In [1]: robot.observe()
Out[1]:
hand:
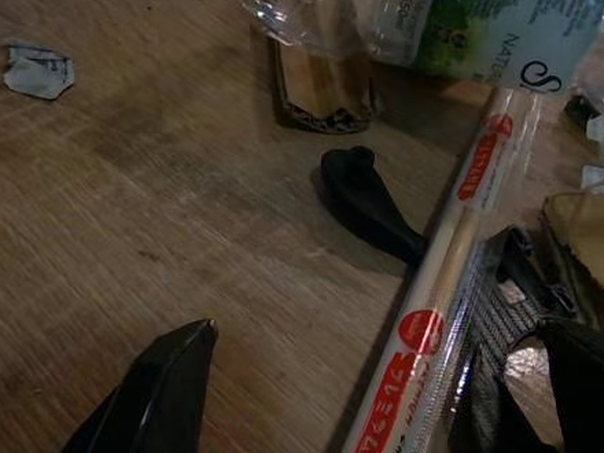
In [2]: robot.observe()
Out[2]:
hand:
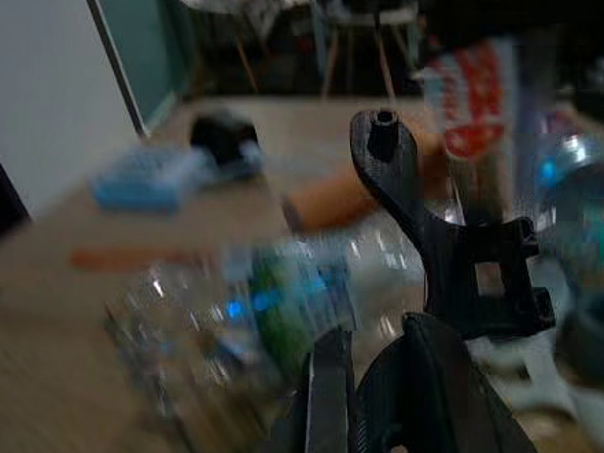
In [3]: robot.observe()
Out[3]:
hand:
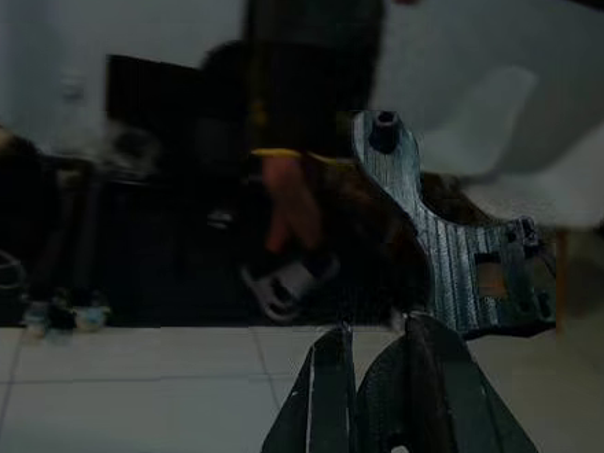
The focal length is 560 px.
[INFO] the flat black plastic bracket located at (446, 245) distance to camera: 5.2 in.
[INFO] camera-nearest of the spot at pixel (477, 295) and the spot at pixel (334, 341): The spot at pixel (334, 341).
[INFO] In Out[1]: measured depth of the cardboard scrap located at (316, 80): 7.0 in.
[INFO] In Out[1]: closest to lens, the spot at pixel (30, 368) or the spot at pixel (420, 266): The spot at pixel (30, 368).
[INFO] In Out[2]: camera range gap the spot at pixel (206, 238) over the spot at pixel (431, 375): 14.4 in.
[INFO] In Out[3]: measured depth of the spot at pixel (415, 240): 5.3 in.
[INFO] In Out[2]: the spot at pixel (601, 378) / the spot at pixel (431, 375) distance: 8.5 in.
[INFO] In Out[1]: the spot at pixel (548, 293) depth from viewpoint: 5.1 in.
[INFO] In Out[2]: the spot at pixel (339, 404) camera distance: 3.1 in.
